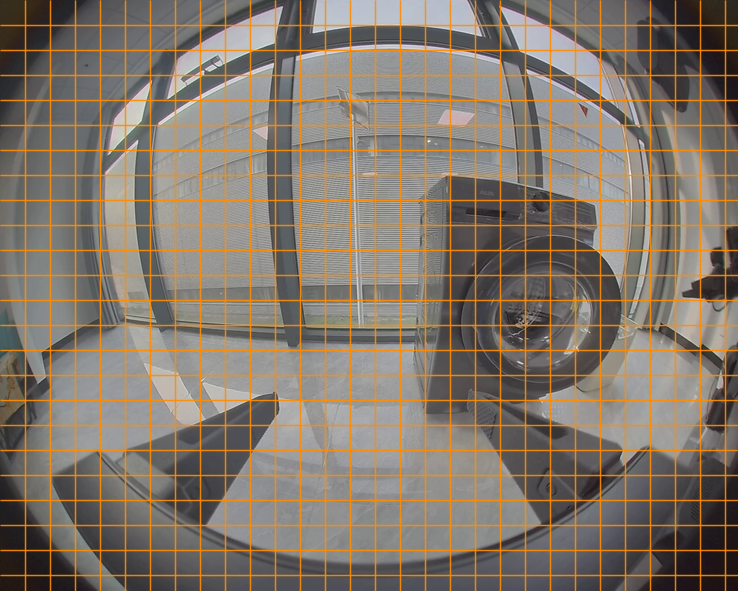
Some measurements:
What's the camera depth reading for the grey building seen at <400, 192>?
About 105.2 centimetres

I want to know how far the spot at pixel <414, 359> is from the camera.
About 102.7 centimetres

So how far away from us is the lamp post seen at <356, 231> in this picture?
About 113.9 centimetres

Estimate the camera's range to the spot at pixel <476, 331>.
About 53.3 centimetres

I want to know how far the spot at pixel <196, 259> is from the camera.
About 123.4 centimetres

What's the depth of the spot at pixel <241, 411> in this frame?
About 6.9 centimetres

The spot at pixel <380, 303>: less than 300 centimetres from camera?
Yes

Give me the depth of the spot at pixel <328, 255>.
About 120.5 centimetres

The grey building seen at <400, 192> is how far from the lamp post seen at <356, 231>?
About 33.6 centimetres

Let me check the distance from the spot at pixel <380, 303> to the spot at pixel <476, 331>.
About 78.1 centimetres

